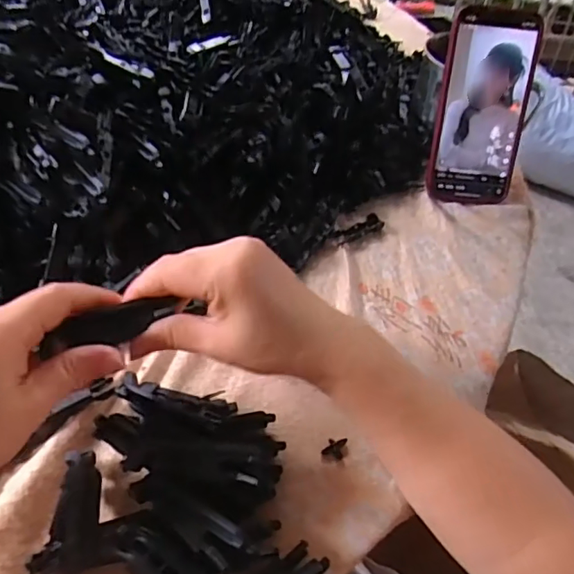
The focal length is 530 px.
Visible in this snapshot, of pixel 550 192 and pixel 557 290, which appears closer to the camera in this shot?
pixel 557 290

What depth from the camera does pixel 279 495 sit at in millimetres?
309

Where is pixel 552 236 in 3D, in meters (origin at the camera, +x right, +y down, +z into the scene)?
(0.666, -0.126, 1.316)

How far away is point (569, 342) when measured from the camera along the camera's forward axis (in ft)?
4.000

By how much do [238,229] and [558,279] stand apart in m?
1.124

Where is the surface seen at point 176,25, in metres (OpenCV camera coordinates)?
(-0.095, -0.224, 0.463)

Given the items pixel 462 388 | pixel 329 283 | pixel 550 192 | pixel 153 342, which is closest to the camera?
pixel 153 342

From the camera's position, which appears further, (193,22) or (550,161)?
(550,161)

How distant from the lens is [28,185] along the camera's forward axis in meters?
0.365

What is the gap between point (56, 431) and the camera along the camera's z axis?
0.320 meters

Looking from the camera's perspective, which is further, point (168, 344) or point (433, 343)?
point (433, 343)

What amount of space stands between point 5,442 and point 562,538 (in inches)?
11.40

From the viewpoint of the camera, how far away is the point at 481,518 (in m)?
0.286

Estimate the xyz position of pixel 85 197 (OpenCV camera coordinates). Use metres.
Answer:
(-0.138, -0.061, 0.367)

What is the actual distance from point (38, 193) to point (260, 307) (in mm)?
194

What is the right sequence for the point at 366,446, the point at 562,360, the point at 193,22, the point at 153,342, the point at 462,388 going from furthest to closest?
the point at 562,360 → the point at 193,22 → the point at 462,388 → the point at 366,446 → the point at 153,342

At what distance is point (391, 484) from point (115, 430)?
16.9 centimetres

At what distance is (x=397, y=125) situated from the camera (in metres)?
0.492

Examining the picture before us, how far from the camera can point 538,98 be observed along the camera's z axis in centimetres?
126.1

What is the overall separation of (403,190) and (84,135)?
0.270 meters

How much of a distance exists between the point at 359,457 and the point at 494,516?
86 millimetres

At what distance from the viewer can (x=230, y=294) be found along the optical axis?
0.266 meters

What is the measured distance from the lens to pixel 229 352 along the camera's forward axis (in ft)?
0.906
